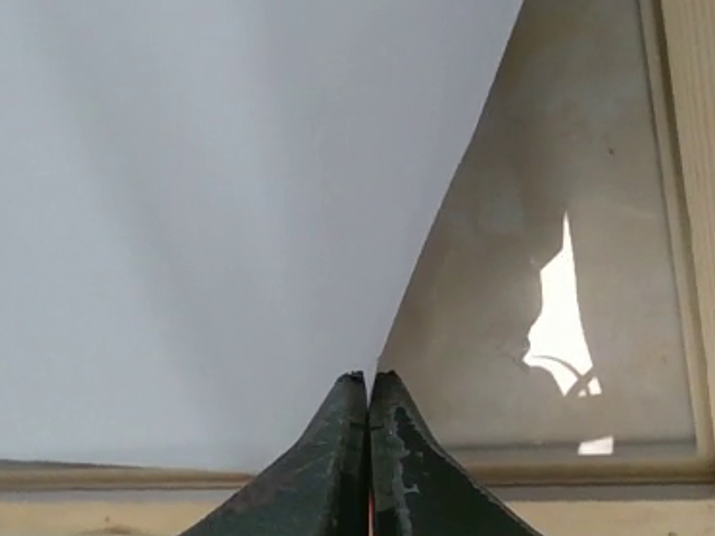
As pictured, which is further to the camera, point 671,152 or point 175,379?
point 175,379

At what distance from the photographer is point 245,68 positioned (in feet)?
0.756

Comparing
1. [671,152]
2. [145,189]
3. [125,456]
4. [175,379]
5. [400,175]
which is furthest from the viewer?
[125,456]

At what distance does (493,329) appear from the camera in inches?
9.27

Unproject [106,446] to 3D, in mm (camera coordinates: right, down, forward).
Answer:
(-91, 65, 306)

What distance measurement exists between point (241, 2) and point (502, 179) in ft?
0.275

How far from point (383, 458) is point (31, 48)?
201 millimetres

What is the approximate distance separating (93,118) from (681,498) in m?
0.201

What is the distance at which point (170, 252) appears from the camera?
0.263m

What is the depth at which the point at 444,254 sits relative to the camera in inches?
9.11

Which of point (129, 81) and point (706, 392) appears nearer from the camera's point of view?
point (706, 392)

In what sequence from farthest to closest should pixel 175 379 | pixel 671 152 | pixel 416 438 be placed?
pixel 175 379 → pixel 671 152 → pixel 416 438

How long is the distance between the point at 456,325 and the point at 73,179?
0.128 m

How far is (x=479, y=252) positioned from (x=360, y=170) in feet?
0.131

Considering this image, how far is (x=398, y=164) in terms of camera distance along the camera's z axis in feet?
0.736

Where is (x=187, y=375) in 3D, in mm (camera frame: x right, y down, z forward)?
(-57, 36, 280)

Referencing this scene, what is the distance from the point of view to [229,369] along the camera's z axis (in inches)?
10.75

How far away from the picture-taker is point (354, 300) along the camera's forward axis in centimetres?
24.6

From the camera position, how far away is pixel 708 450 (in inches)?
8.78

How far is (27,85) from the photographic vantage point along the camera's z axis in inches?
10.14

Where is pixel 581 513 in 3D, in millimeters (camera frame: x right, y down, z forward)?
(62, 68, 227)

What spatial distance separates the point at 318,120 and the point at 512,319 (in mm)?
77

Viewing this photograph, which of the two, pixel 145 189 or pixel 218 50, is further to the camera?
pixel 145 189
